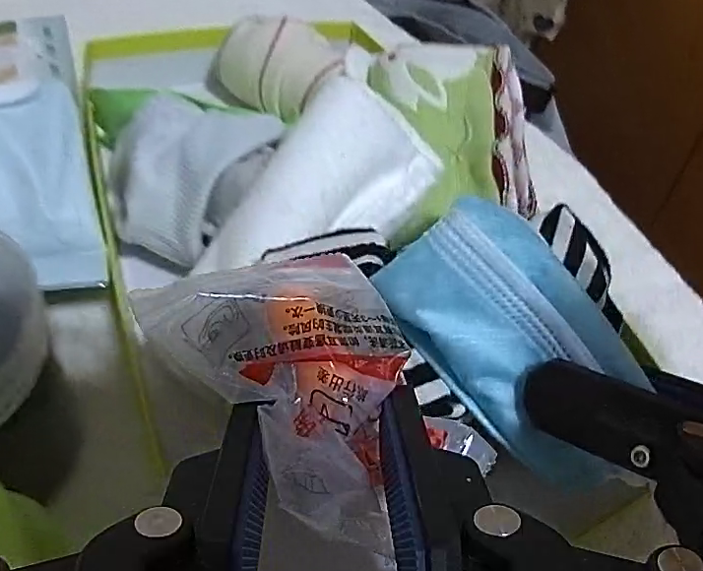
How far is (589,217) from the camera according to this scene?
0.284 meters

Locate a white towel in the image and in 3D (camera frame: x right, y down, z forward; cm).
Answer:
(338, 173), at (-0.4, -3.2, 17.2)

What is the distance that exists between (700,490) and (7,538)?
12.7 cm

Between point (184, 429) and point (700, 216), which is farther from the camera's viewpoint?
point (700, 216)

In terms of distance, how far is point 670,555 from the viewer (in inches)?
2.72

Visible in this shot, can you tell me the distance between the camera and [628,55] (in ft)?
2.938

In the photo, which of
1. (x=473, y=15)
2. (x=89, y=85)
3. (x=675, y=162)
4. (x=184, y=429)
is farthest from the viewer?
(x=675, y=162)

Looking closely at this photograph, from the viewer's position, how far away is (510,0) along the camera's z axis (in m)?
0.947

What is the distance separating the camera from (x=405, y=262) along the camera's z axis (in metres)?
0.153

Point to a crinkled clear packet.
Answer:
[292, 338]

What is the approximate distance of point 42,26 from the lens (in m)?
0.226

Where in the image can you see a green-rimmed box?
[137, 367]

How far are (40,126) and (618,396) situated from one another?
0.598ft

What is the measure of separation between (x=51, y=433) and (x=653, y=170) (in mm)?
1006

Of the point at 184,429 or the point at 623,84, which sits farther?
the point at 623,84

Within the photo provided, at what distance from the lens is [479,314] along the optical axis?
0.486ft

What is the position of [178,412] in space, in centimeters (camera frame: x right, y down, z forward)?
(-5.2, 3.9, 17.5)

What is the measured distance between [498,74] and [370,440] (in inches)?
5.88

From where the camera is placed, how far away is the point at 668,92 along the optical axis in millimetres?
856

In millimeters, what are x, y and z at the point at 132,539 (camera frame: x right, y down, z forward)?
(-29, 35, 74)
